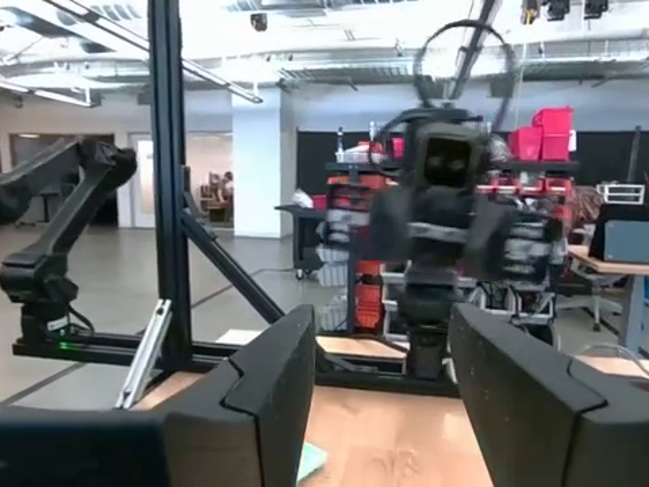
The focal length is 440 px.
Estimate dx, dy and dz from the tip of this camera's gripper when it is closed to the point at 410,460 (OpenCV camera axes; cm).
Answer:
(7.2, 19.9, 32.4)

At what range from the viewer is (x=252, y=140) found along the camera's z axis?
5272 mm

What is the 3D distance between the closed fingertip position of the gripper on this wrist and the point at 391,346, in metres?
0.60

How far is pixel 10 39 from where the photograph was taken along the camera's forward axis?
4527 mm

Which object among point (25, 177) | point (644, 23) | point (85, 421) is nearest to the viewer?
point (85, 421)

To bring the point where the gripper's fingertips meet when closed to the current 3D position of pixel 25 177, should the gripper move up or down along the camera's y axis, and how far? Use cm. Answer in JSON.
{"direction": "up", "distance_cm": 11.5}

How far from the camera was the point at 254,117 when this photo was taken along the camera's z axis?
523.8 cm

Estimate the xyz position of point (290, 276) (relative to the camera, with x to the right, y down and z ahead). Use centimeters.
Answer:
(-33.1, 32.1, 425.3)

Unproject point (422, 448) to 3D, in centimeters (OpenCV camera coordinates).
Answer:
(10.3, 21.6, 45.3)

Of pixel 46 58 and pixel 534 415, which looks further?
pixel 46 58

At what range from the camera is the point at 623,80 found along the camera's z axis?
4.24m

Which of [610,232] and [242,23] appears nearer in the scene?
[610,232]

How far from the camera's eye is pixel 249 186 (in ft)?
17.49

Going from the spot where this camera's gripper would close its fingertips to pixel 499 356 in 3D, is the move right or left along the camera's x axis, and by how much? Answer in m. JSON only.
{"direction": "right", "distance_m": 0.017}

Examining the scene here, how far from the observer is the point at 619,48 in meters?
4.09

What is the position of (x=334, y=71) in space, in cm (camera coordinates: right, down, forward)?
(11.8, -196.0, 495.2)

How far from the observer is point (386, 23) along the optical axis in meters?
4.22

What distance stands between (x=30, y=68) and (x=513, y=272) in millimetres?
5920

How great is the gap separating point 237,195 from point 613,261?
4244mm

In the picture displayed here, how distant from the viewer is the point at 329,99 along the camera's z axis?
5024mm

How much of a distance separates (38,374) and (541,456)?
2.95 meters

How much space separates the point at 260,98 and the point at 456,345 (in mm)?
5424

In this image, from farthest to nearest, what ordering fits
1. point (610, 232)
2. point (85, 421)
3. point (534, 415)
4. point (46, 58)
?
point (46, 58) → point (610, 232) → point (534, 415) → point (85, 421)

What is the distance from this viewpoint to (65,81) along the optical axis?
16.171 feet

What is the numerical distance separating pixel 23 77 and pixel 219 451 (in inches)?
246.20

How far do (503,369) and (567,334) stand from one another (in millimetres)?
3444

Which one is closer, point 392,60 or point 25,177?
point 25,177
